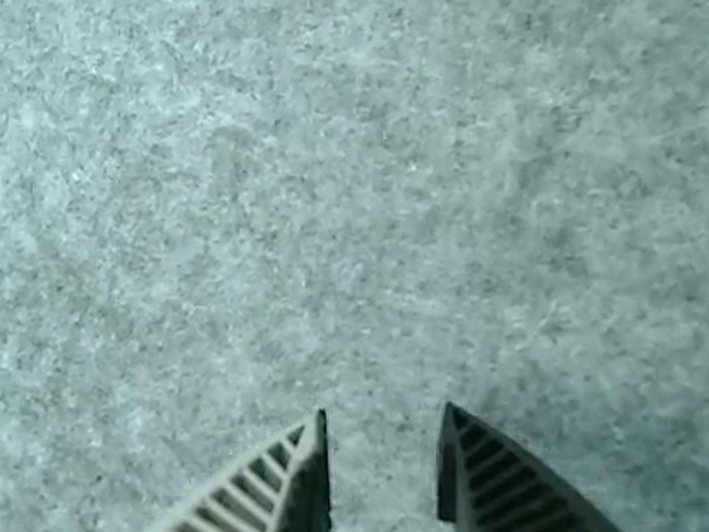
How distant is point (x=90, y=513) from point (x=668, y=114)? Answer in cm. 15.0 cm
From the camera's point of view, which is nearer: point (x=673, y=440) or point (x=90, y=513)? Point (x=673, y=440)
Tell which is farther away: point (x=539, y=409) or point (x=373, y=48). Point (x=373, y=48)
Ranking point (x=668, y=114) and point (x=155, y=460) by distance from the camera, which comes out farther? Point (x=155, y=460)
Can you measure point (x=373, y=48) to point (x=155, y=460)? Answer in cm. 10.2 cm
Tell me how far into the scene point (x=452, y=158) sits, measured from the camera. Answer in cm. 15.7 cm
Please give distance of point (x=539, y=409) from point (x=452, y=158). Answer in cm. 5.3 cm
